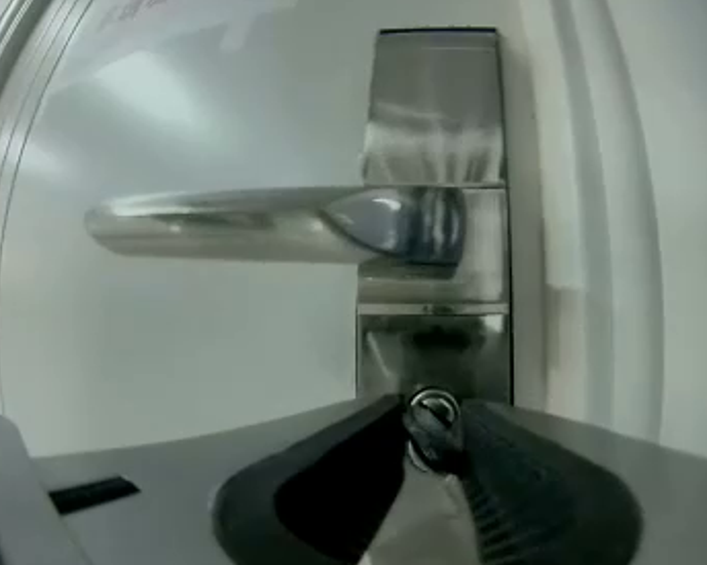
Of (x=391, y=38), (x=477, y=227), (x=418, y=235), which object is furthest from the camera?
(x=391, y=38)

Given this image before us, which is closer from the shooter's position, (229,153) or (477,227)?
(477,227)

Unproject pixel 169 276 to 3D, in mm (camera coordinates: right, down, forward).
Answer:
(-109, -2, 179)

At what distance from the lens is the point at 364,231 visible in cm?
7.5

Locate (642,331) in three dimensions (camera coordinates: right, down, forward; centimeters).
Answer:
(9.8, 2.1, 7.8)

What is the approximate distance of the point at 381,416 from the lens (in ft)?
0.331

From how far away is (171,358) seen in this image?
0.578 feet

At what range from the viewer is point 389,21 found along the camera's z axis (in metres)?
0.147

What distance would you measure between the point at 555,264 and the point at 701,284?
58 millimetres

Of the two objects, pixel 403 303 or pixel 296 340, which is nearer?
pixel 403 303

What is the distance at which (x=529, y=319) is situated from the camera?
118mm

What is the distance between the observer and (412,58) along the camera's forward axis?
13.7cm

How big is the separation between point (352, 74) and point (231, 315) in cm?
14.5

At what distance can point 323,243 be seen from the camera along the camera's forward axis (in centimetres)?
8.0

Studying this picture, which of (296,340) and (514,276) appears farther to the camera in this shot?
(296,340)

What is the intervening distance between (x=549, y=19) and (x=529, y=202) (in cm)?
9.4

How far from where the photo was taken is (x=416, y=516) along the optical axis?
0.124 meters

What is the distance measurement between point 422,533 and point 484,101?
212 millimetres

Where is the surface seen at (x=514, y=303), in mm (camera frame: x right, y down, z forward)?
(68, 10, 120)

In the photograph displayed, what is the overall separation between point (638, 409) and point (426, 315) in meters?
0.089

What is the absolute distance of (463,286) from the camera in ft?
0.385

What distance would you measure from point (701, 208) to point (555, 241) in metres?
0.061

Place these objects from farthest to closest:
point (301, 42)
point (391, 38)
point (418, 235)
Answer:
point (301, 42), point (391, 38), point (418, 235)
